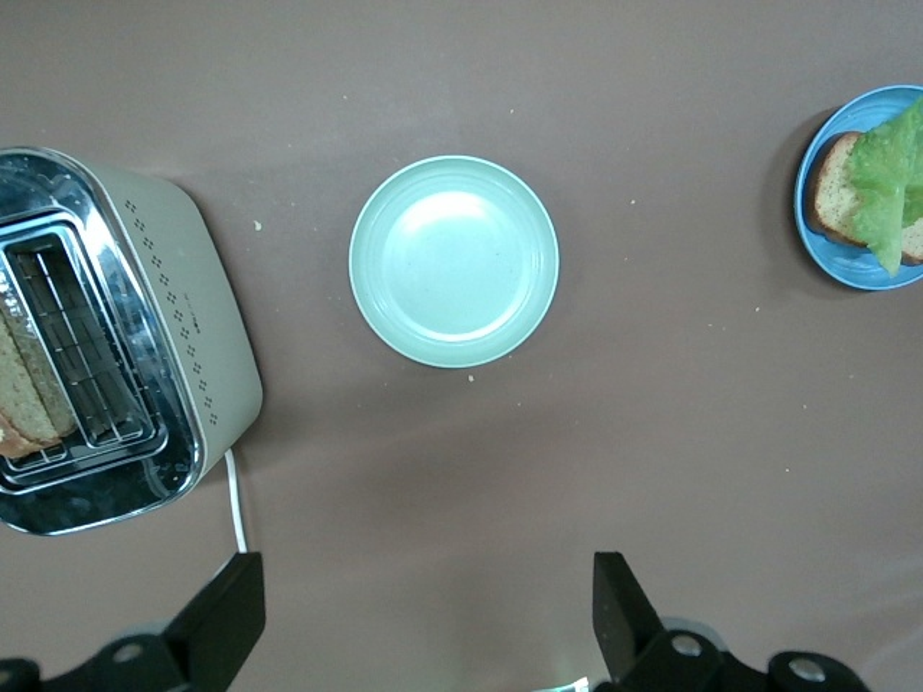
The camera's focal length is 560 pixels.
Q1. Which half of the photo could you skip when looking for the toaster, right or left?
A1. right

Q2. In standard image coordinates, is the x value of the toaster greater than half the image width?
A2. no

